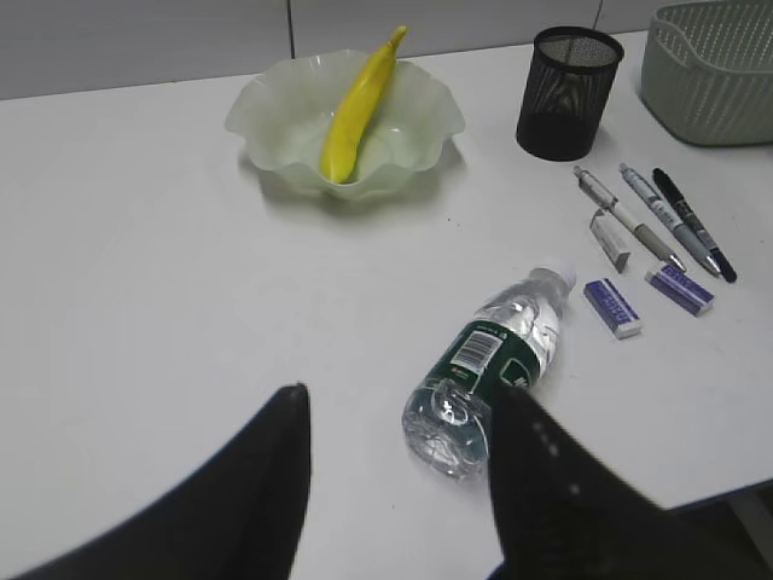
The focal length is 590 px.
fingertip distance (the bottle near x=505, y=349): 0.23 m
left/right shift for the eraser near x=602, y=295: Right 0.16 m
TCP to the eraser near x=602, y=295 along tool axis: 0.32 m
